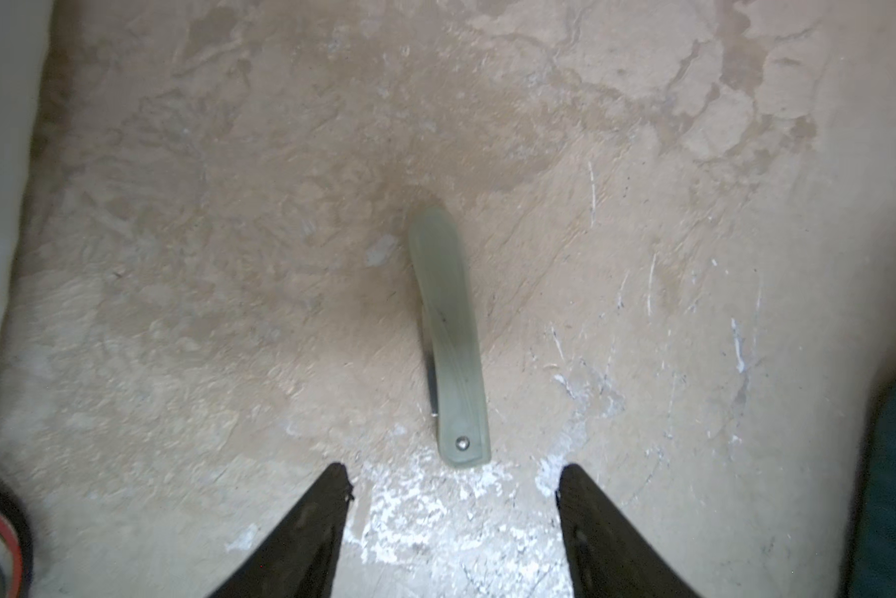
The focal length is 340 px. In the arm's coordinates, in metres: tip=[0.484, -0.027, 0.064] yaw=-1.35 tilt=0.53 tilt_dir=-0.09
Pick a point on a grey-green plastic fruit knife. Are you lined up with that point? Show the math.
Grey-green plastic fruit knife: pixel (434, 247)
Going straight down, the gripper lands at: (435, 428)
Error right in the image: about -0.001 m
Error up in the image: about 0.070 m
Image right, in the arm's axes = (cos(yaw), sin(yaw)) = (cos(-1.35), sin(-1.35)) = (0.219, -0.976)
Image up, in the arm's axes = (-sin(yaw), cos(yaw)) = (0.976, 0.219)
Move = error right * image right + error up * image up = -0.001 * (0.219, -0.976) + 0.070 * (0.976, 0.219) = (0.068, 0.016) m
Target = tip + move = (0.484, -0.027) + (0.068, 0.016) = (0.552, -0.011) m
Length of the move = sqrt(0.068^2 + 0.016^2) = 0.070 m
Lined up (within 0.02 m)? 0.070 >= 0.02, so no
